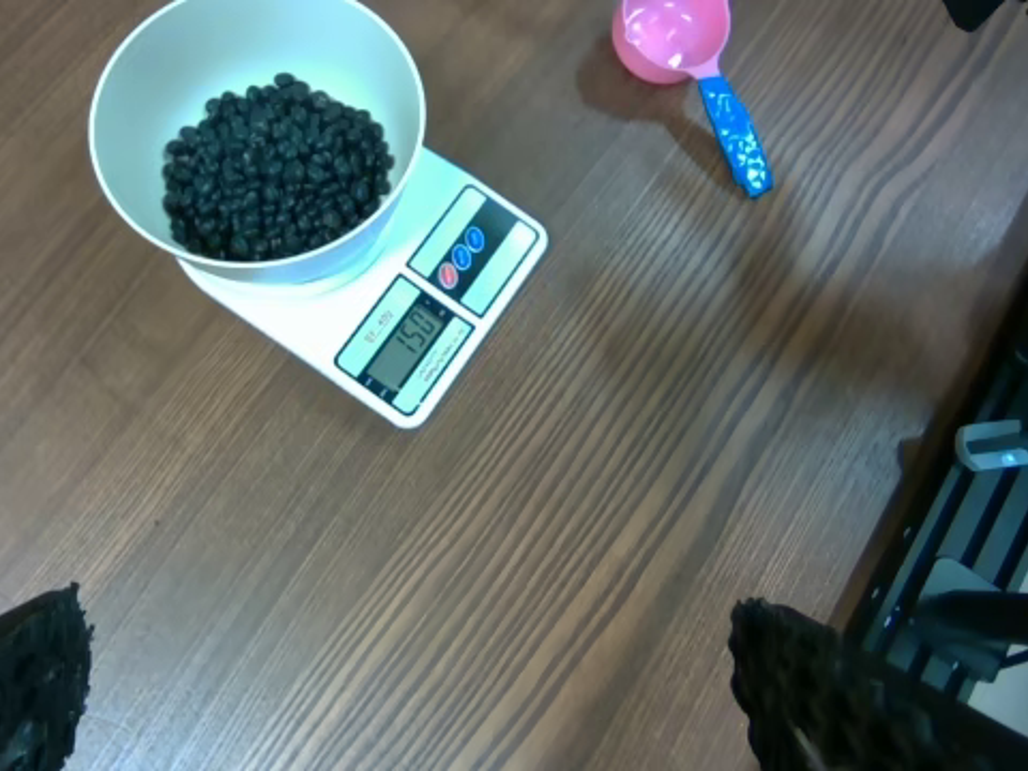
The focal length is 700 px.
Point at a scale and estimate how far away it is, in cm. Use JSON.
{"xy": [388, 324], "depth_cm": 40.5}
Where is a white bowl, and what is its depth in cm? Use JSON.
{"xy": [213, 46], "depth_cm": 38.8}
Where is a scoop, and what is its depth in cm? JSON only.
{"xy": [669, 31], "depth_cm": 43.9}
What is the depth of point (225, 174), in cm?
38.1
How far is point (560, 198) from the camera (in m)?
0.45
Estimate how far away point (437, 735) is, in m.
0.37
